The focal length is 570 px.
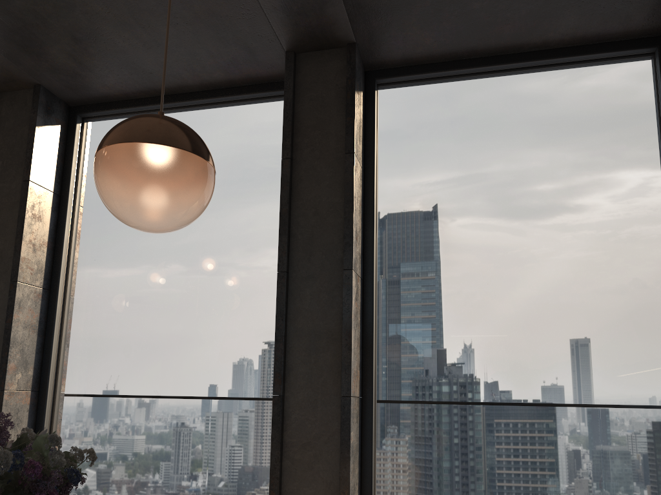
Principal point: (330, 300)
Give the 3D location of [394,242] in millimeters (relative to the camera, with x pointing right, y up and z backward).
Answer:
(339, 301, -3007)

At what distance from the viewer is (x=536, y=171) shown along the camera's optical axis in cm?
289

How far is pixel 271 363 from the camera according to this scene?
10.0 feet

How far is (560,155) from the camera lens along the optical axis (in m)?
2.88

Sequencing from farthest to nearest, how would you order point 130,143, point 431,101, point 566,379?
point 431,101 → point 566,379 → point 130,143

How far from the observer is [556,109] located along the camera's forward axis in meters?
2.93

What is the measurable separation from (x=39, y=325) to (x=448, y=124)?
2595 mm

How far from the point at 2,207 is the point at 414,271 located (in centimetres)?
242

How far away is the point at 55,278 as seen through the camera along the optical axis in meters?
3.43

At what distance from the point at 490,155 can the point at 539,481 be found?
164 cm

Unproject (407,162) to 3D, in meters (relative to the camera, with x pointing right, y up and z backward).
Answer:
(0.42, 0.74, -3.07)

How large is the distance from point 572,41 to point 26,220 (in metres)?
3.11

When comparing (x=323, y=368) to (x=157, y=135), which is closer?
(x=157, y=135)

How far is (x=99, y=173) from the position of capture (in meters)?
1.09

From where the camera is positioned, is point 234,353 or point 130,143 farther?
point 234,353

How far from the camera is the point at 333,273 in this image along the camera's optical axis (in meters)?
2.78

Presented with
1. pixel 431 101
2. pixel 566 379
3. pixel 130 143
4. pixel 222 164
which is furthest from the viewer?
pixel 222 164

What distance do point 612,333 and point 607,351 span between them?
3.5 inches

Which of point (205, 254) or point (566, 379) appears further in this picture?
point (205, 254)

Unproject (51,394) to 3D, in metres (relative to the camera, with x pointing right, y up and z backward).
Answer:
(-1.63, -0.55, -3.34)

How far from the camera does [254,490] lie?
295 centimetres

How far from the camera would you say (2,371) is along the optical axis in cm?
310

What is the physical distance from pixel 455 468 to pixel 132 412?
5.85 ft
